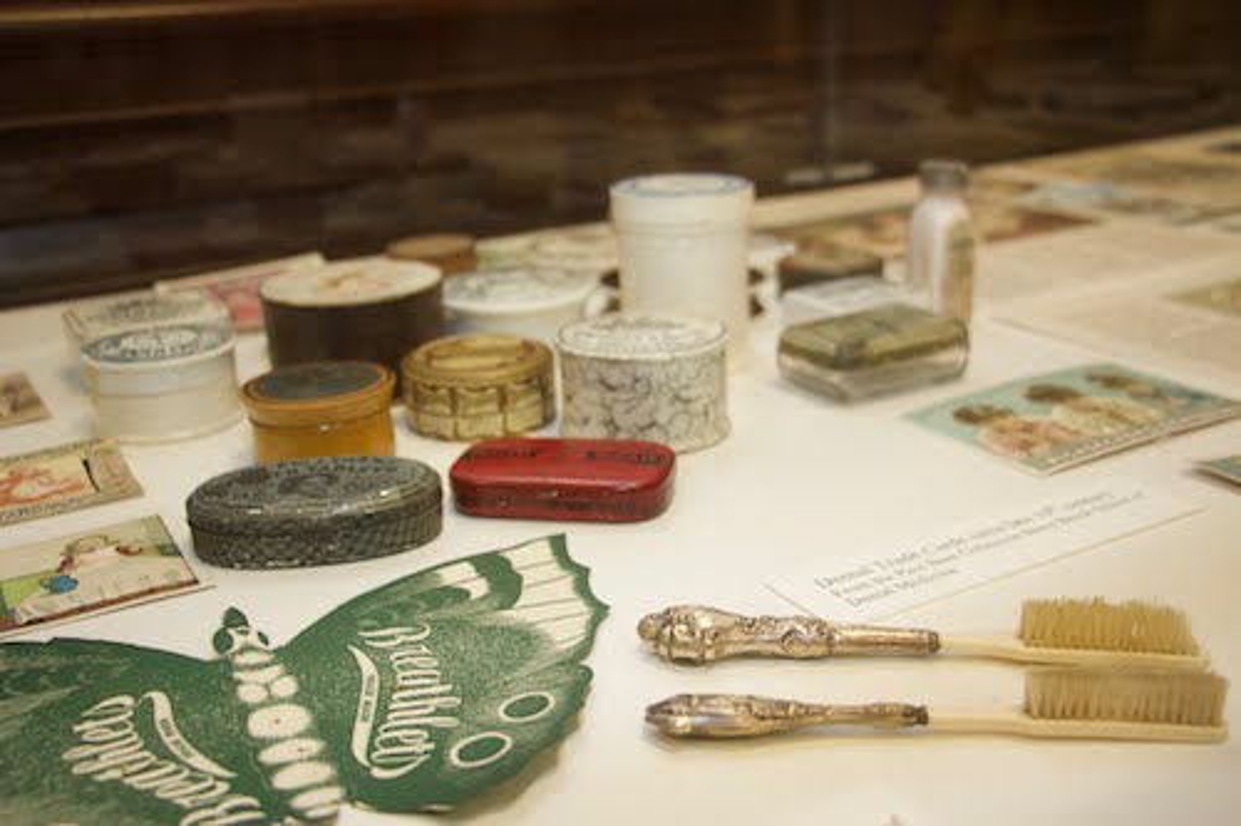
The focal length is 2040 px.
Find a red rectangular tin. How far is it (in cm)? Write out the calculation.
Pixel: (564, 479)
Edge pixels: (450, 479), (673, 477)
Apparent size = sqrt((673 - 450)**2 + (479 - 477)**2) = 223 px
True size ~ 7.3 cm
Distance from the camera = focal length * true size / apparent size = 2040 * 7.3 / 223 = 66.8 cm
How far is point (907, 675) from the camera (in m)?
0.57
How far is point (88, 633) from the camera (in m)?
0.61
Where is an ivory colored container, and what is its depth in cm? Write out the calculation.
Pixel: (686, 249)
Edge pixels: (649, 177), (743, 363)
Apparent size = sqrt((743 - 649)**2 + (363 - 177)**2) = 208 px
True size ~ 8.0 cm
Distance from the camera = focal length * true size / apparent size = 2040 * 8.0 / 208 = 78.5 cm
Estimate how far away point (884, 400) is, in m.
0.77
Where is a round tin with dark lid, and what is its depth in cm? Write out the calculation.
Pixel: (313, 512)
Edge pixels: (189, 524), (440, 499)
Apparent size = sqrt((440 - 189)**2 + (524 - 499)**2) = 252 px
True size ~ 7.9 cm
Distance from the camera = focal length * true size / apparent size = 2040 * 7.9 / 252 = 64.0 cm
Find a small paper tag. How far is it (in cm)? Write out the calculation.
Pixel: (976, 549)
Edge pixels: (778, 594), (1190, 504)
Apparent size = sqrt((1190 - 778)**2 + (594 - 504)**2) = 422 px
True size ~ 13.1 cm
Distance from the camera = focal length * true size / apparent size = 2040 * 13.1 / 422 = 63.3 cm
